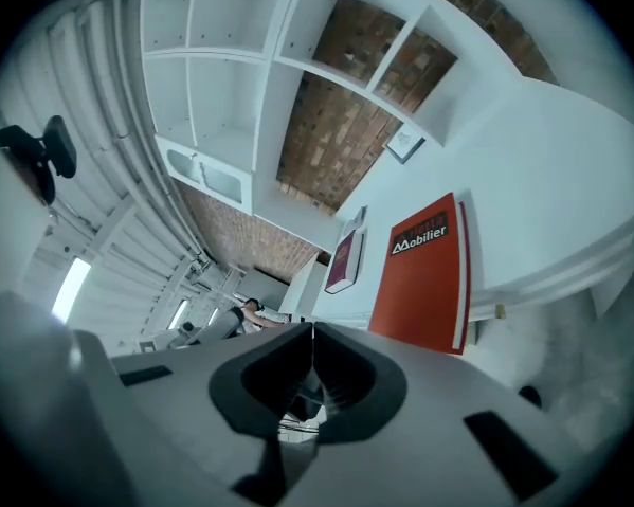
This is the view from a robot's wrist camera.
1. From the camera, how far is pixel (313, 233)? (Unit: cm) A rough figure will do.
89 centimetres
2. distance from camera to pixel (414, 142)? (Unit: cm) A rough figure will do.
43 centimetres
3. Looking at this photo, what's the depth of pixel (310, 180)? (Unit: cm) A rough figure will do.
87 centimetres
